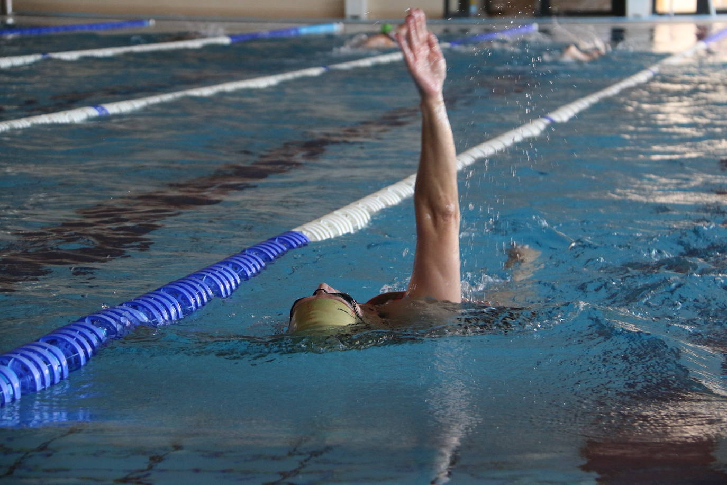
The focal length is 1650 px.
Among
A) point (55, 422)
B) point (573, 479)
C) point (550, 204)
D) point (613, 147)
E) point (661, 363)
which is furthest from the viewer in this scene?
point (613, 147)

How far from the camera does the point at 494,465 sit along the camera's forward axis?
10.8ft

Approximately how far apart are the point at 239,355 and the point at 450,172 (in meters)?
0.79

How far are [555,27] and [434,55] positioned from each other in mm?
25964

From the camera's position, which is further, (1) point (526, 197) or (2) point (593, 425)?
(1) point (526, 197)

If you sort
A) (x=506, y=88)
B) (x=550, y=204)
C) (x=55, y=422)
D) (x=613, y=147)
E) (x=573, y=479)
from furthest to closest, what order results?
(x=506, y=88)
(x=613, y=147)
(x=550, y=204)
(x=55, y=422)
(x=573, y=479)

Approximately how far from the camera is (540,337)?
4887 mm

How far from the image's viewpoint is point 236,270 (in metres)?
6.36

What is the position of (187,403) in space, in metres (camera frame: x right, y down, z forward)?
(-0.42, 0.39, 3.98)

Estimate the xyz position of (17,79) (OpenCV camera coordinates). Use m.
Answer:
(-3.42, -1.61, 16.33)

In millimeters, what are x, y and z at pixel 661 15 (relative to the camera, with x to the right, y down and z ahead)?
(6072, -4628, 33687)

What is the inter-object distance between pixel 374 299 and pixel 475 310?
0.43m

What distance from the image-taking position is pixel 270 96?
15.8m

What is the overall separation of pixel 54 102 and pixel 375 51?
1007cm

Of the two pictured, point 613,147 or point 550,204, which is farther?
point 613,147

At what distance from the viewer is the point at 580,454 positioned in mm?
3379

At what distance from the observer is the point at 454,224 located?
4863 mm

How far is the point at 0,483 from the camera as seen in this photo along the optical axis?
10.2 feet

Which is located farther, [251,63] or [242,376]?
[251,63]

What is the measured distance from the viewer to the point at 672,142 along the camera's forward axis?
11.7m

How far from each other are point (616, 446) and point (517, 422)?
33cm

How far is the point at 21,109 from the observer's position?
43.4ft

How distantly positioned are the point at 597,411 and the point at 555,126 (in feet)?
31.0
